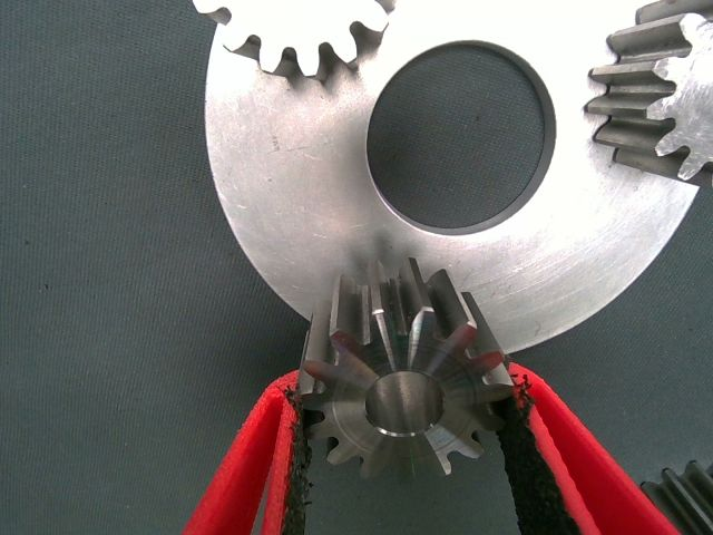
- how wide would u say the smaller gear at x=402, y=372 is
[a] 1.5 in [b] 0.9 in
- a
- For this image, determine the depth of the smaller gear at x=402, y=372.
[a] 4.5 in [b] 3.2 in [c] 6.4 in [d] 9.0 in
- b
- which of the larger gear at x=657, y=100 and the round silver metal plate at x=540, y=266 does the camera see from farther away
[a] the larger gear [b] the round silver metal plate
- b
